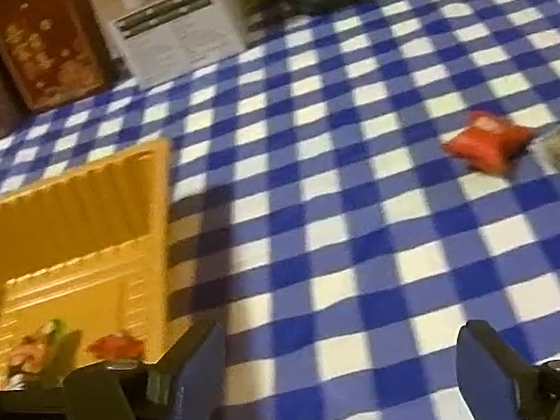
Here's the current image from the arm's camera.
Tell me the width of the red packet at (491,142) in the real world. Use a full sentence. The real-world width of the red packet at (491,142) is close to 1.5 inches.
Which is more close to camera, the tray at (76,246) or the red packet at (491,142)? Use a full sentence. In this photo, of the tray at (76,246) and the red packet at (491,142), the one closer to the camera is the red packet.
